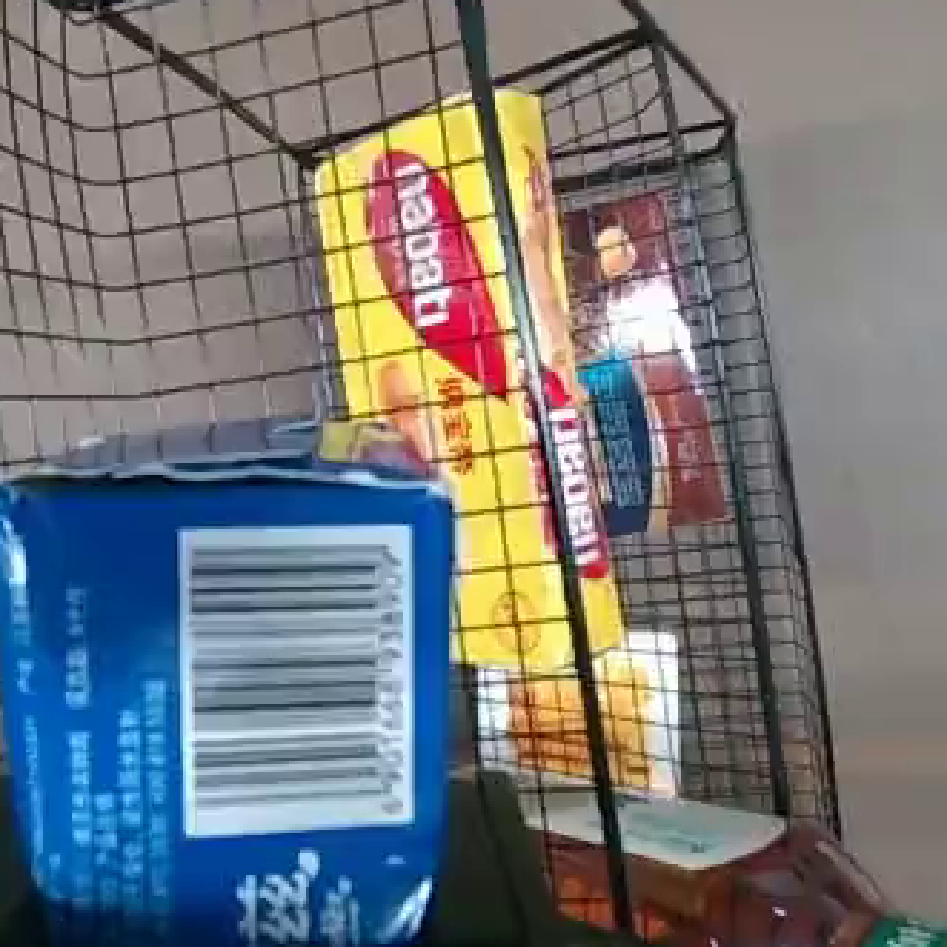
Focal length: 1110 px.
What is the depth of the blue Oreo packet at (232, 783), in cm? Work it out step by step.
Physical size ≈ 4.4 cm
Edges: (12, 786), (444, 782)
Apparent size = sqrt((444 - 12)^2 + (786 - 782)^2) = 432 px
Distance from the camera = focal length * physical size / apparent size = 1110 * 4.4 / 432 = 11.3 cm
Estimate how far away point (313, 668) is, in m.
0.11
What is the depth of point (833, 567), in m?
0.55
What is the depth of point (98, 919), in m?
0.11
